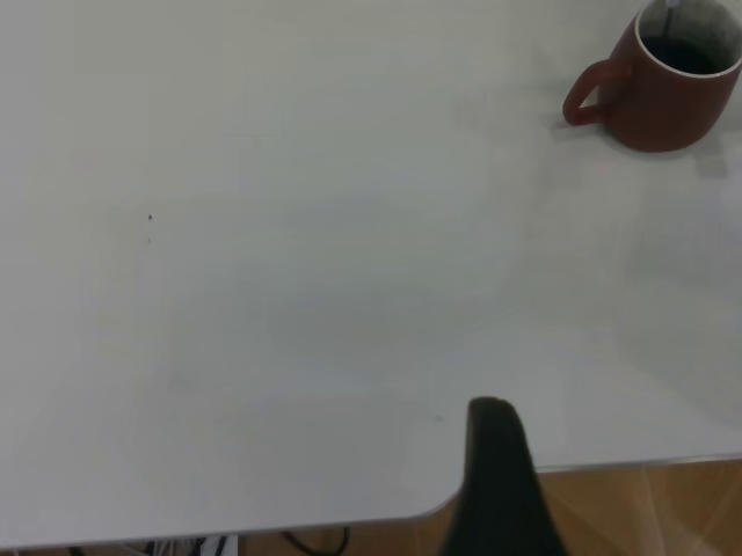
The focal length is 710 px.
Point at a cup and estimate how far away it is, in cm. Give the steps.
Location: (673, 87)
Edge pixels: (620, 40), (712, 125)
Apparent size = sqrt((712 - 620)**2 + (125 - 40)**2) = 125 px
Real size ~ 9.7 cm
Distance from the camera = focal length * real size / apparent size = 710 * 9.7 / 125 = 55.1 cm
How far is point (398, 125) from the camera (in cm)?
58.5
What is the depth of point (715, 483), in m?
1.250
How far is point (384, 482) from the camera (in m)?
0.458
